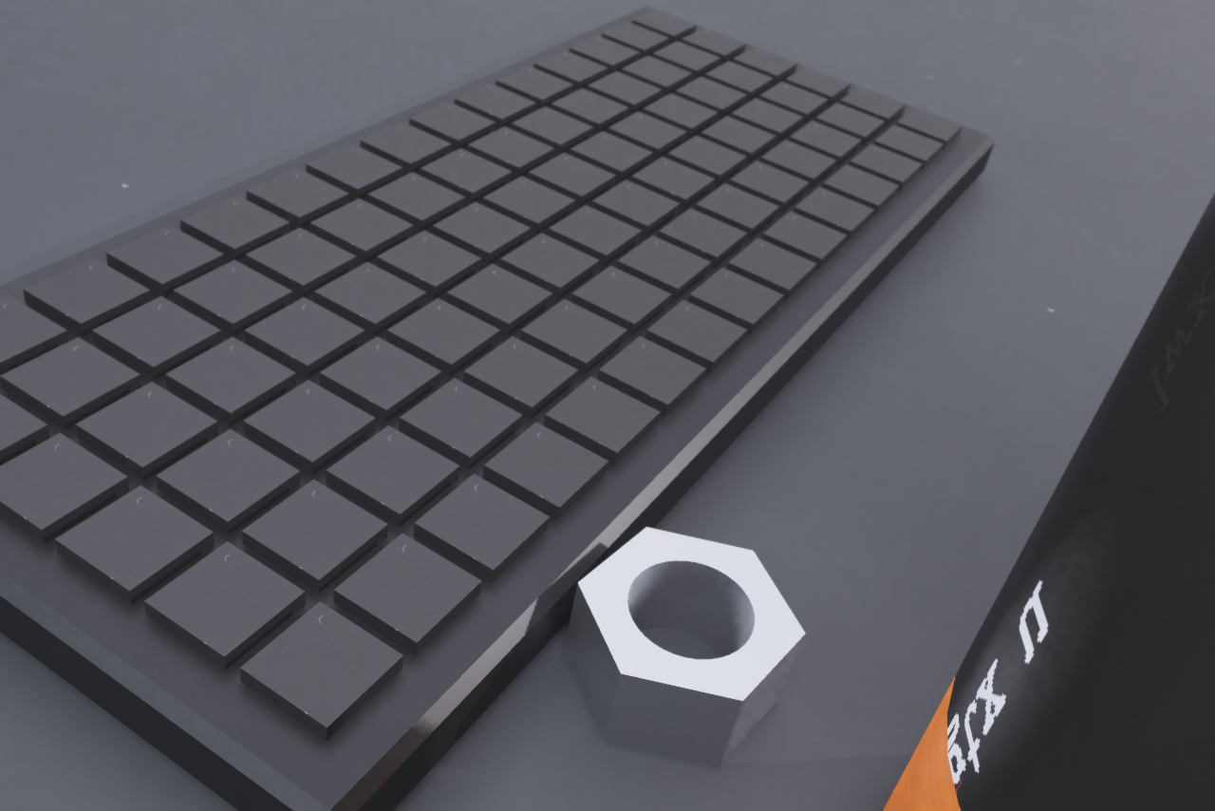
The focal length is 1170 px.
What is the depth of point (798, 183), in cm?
31.1
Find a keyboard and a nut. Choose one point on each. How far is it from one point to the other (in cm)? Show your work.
Keyboard: at (427, 391), depth ~ 22.2 cm
Nut: at (662, 683), depth ~ 17.4 cm
Gap across the image ~ 6.1 cm
Depth gap = 22.2 - 17.4 = 4.8 cm
Distance = sqrt(gap across the image**2 + depth gap**2) = sqrt(6.1**2 + 4.8**2) = 7.8 cm
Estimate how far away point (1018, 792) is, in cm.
12.5
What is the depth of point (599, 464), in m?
0.210
